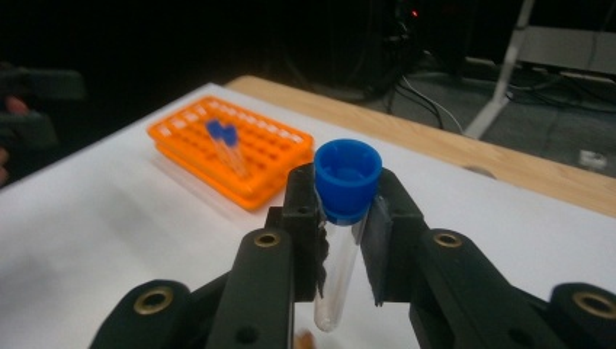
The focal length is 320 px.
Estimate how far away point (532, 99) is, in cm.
159.2
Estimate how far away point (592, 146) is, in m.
1.30
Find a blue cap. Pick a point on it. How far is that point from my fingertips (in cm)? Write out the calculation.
Where the fingertips would meet: at (332, 198), depth ~ 11.2 cm
Blue cap: at (347, 160), depth ~ 8.7 cm
Ahead = object depth - fingertip depth = 8.7 - 11.2 = -2.5 cm
Right of the fingertips ~ 0.2 cm
Down from the fingertips ~ -1.2 cm
Distance = sqrt(ahead**2 + right**2 + down**2) = sqrt((-2.5)**2 + 0.2**2 + (-1.2)**2) = 2.8 cm
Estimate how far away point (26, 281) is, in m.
0.35
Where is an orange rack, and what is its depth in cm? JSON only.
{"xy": [275, 144], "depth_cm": 41.0}
